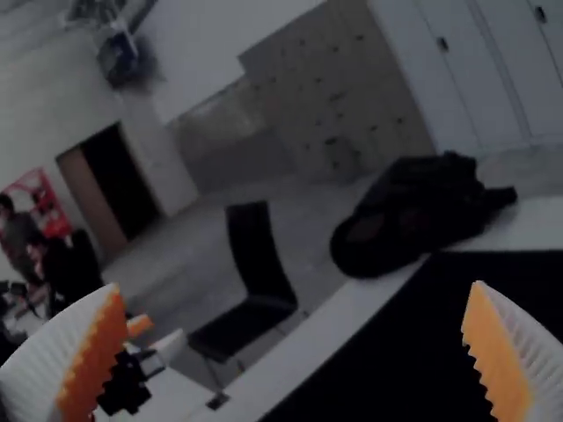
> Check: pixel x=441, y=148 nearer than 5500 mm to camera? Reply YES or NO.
YES.
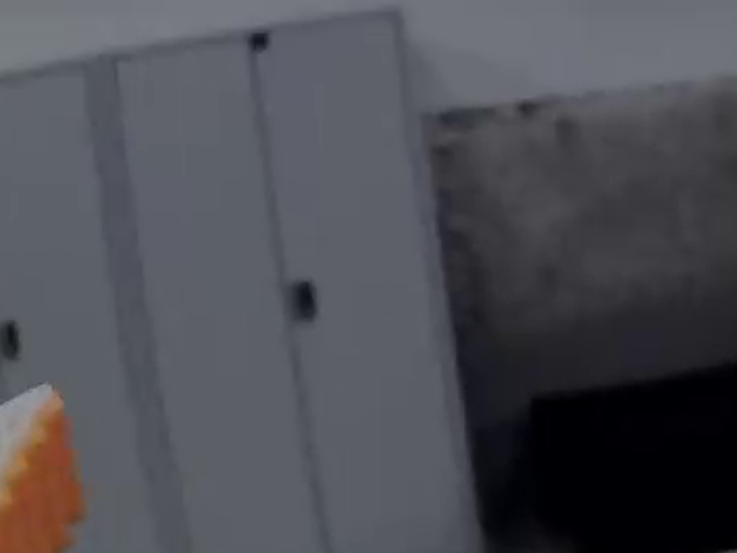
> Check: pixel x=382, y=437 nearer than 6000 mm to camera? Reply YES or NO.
YES.
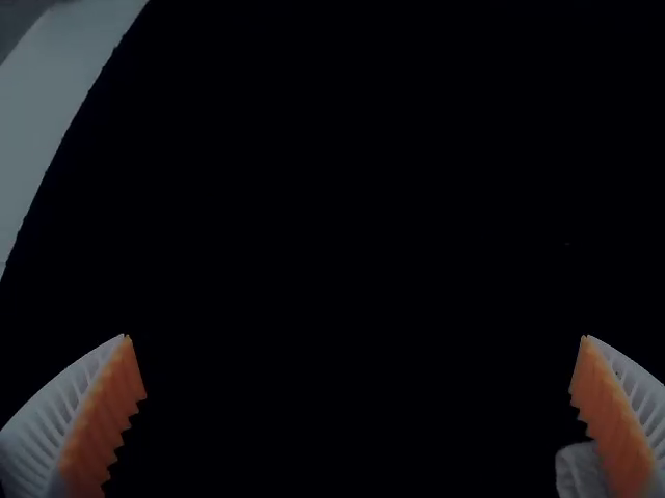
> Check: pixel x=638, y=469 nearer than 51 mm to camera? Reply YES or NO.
NO.
